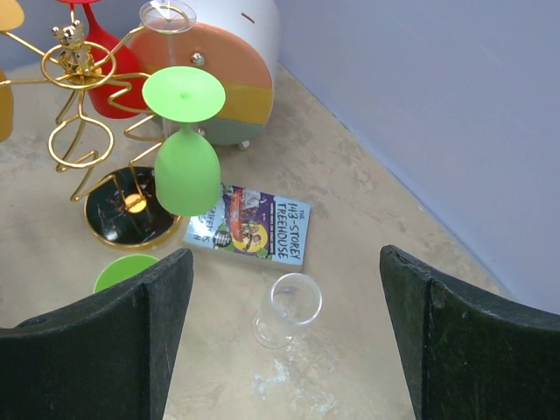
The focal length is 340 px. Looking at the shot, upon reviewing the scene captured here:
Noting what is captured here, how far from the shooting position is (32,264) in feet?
1.696

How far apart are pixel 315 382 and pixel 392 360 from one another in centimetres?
13.3

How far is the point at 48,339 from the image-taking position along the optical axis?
0.062 meters

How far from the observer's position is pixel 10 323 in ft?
1.564

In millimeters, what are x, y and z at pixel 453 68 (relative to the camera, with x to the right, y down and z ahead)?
(271, -235, 548)

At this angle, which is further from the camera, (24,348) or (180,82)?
(180,82)

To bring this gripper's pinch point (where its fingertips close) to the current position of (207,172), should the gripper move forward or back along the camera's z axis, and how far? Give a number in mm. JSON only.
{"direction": "forward", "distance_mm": 251}

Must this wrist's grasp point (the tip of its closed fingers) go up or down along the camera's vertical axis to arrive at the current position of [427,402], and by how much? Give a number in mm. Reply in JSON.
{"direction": "down", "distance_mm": 40}

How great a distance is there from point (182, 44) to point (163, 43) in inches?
1.07

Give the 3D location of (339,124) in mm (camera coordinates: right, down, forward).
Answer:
(121, -201, 769)

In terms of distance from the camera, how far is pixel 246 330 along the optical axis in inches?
20.80

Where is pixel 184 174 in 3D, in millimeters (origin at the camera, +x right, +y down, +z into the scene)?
(-114, -45, 386)

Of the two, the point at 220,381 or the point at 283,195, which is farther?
the point at 283,195

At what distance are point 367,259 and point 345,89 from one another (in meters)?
0.370

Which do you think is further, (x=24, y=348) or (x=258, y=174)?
(x=258, y=174)

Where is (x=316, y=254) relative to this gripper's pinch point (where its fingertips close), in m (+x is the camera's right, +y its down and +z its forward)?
(0.055, 0.054, 0.460)

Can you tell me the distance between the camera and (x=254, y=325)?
1.753ft

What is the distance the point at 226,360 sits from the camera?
50.4 cm

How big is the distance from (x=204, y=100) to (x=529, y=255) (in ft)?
2.003

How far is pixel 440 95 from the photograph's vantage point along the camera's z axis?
1.929 ft

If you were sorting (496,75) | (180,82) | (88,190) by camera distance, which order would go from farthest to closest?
(496,75) > (88,190) > (180,82)

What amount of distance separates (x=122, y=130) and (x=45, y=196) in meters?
0.181

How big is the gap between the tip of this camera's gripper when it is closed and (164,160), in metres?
0.283

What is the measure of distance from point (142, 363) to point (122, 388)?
0.012 meters

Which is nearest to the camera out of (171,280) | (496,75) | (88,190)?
(171,280)

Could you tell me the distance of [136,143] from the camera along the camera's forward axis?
649 millimetres

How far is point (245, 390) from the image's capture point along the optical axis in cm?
49.0
